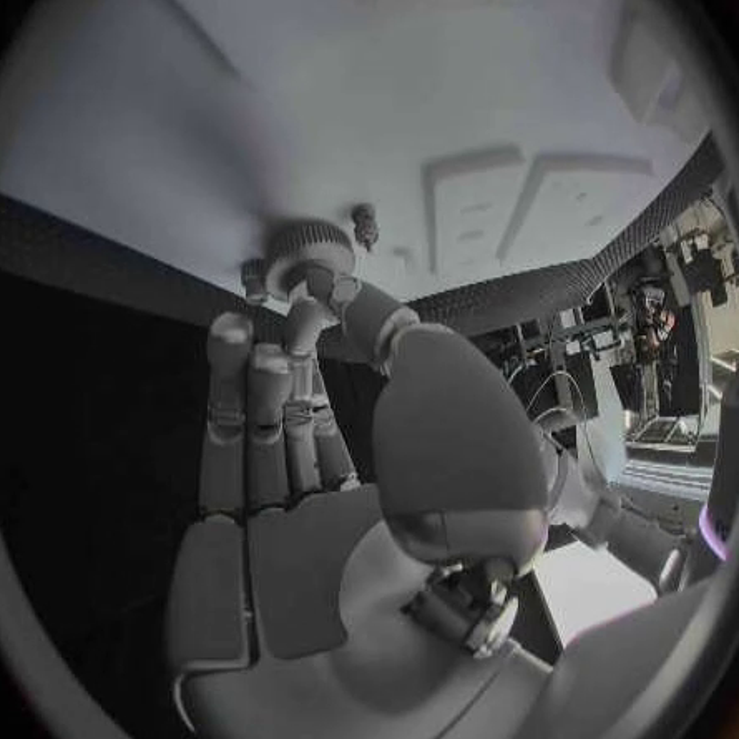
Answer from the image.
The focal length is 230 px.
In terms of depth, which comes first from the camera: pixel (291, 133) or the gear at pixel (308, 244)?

pixel (291, 133)

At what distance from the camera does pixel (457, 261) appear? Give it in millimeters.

176

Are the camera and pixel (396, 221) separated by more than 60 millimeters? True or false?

true

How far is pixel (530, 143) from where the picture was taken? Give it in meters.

0.070

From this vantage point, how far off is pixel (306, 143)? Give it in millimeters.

70

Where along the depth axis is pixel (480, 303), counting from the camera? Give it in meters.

0.331

